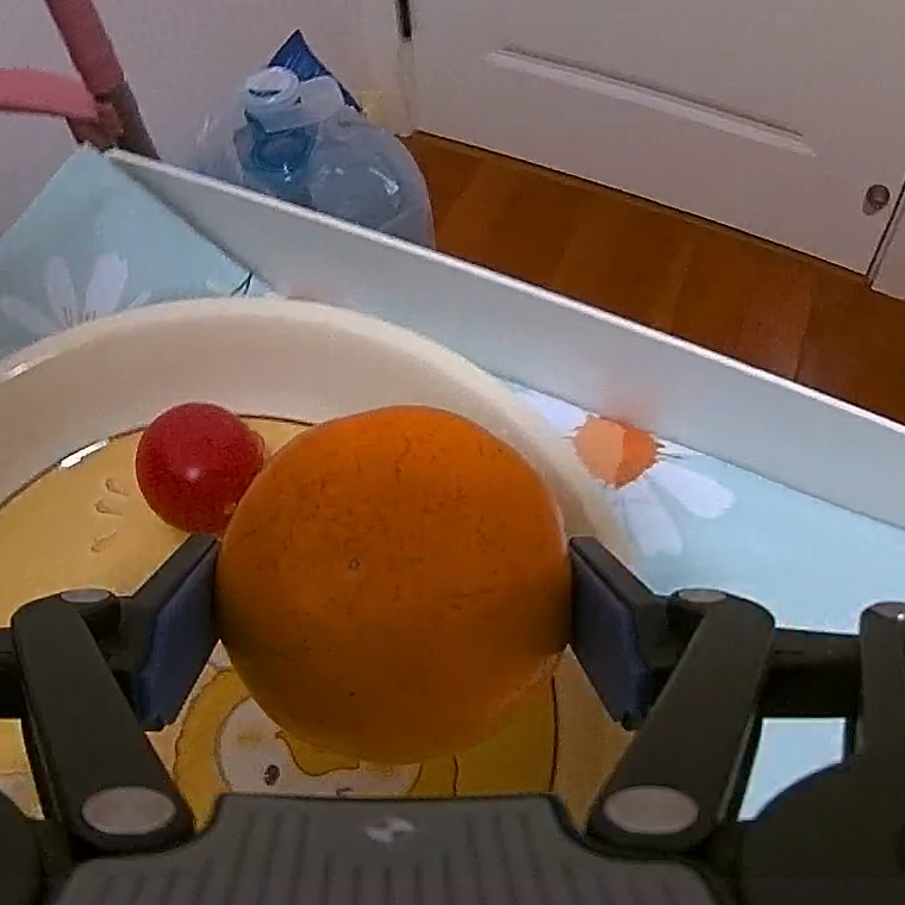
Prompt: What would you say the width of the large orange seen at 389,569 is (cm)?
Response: 5.0 centimetres

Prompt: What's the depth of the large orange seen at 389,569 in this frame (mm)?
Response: 116 millimetres

